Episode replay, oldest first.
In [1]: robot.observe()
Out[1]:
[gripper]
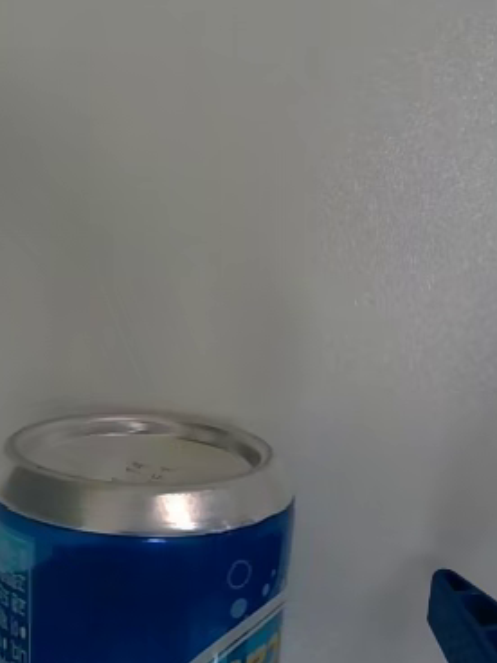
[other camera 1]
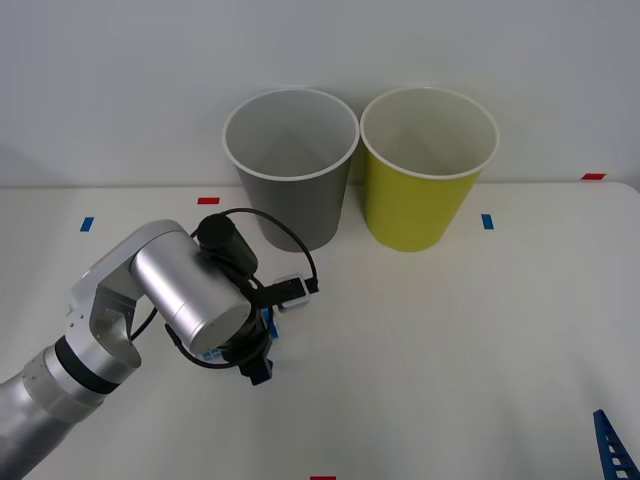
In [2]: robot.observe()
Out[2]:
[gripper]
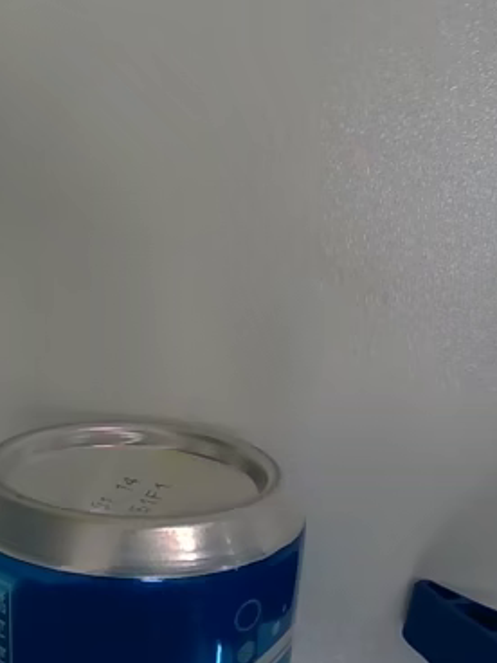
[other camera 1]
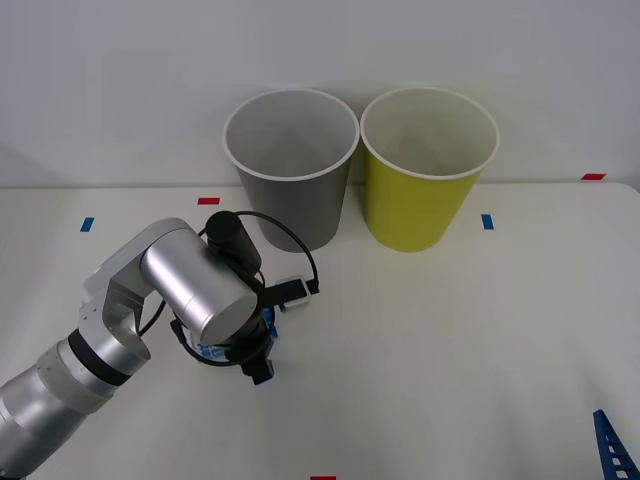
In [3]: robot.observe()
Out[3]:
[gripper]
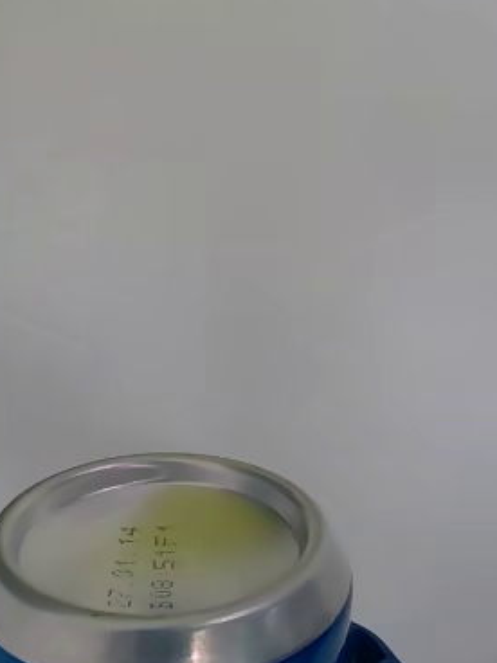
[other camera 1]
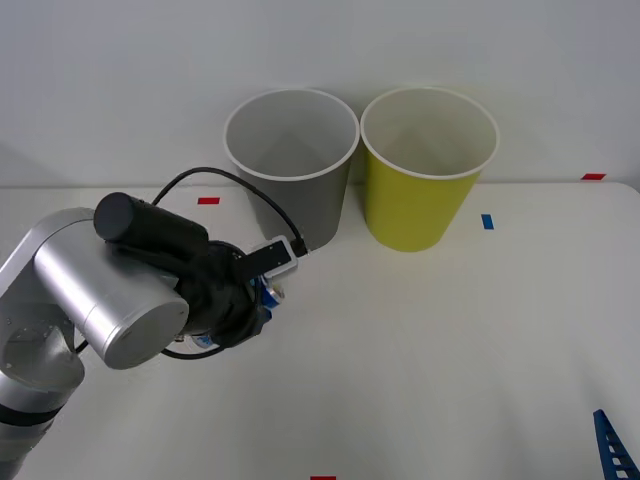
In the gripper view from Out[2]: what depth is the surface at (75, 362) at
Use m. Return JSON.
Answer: {"result_m": 0.131}
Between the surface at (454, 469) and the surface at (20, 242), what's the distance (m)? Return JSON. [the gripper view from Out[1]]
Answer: {"result_m": 0.098}
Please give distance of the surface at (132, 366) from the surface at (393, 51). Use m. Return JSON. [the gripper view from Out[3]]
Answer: {"result_m": 0.136}
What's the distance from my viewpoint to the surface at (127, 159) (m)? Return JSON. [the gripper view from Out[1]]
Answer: {"result_m": 0.141}
